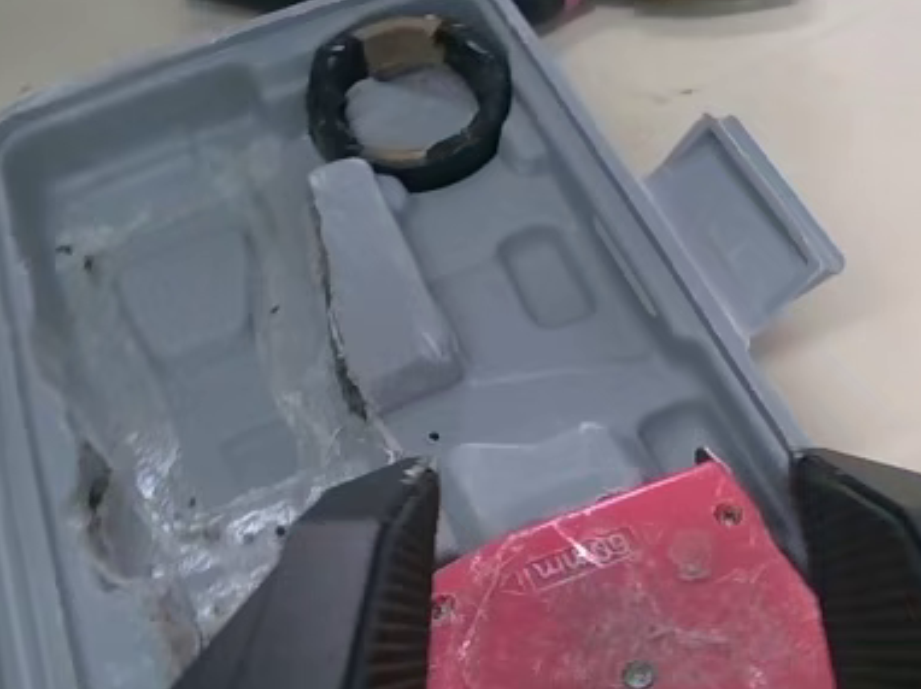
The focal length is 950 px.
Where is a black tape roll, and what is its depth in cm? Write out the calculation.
Pixel: (391, 46)
Edges: (307, 104), (509, 104)
Size in pixels = 509 − 307 = 202 px
Actual size ≈ 4.2 cm
Depth = focal length × actual size / size in pixels = 950 × 4.2 / 202 = 19.8 cm
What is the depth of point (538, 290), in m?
0.17
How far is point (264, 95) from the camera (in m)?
0.20
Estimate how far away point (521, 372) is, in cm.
16.6
